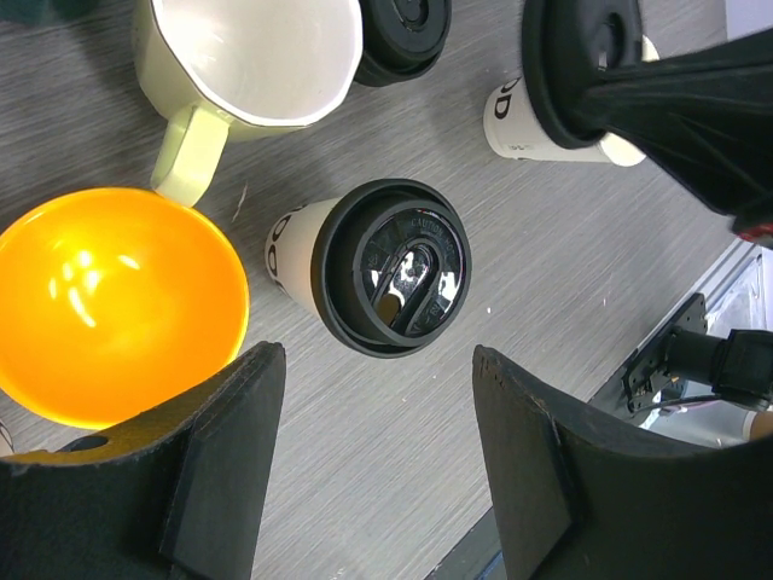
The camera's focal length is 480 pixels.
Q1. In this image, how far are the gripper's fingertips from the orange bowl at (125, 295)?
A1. 6.5 in.

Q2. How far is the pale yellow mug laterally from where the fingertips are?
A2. Left by 3.3 in.

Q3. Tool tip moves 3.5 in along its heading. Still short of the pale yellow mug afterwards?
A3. Yes.

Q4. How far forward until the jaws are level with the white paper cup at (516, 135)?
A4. 9.8 in.

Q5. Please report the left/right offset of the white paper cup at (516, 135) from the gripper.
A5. Right by 4.2 in.

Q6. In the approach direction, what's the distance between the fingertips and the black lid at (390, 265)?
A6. 2.6 in.

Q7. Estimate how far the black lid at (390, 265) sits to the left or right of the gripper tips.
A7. Right by 0.2 in.

